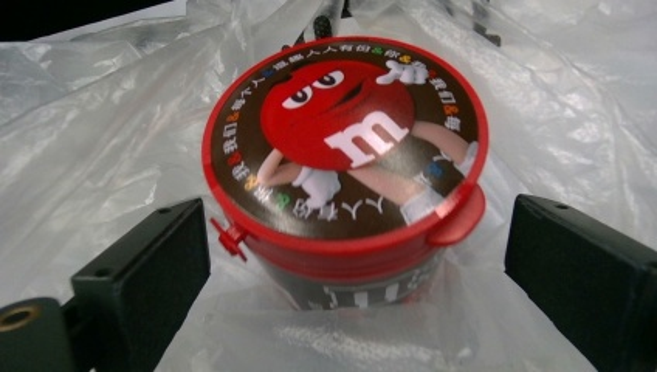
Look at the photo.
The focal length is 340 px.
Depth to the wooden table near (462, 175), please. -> No wooden table in this image.
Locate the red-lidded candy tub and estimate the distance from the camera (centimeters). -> (346, 155), 6.9 centimeters
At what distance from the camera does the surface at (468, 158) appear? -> 6.7 centimeters.
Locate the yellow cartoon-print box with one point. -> Not in view.
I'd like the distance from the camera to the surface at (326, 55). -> 8.8 centimeters.
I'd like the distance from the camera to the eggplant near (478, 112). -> Not in this picture.
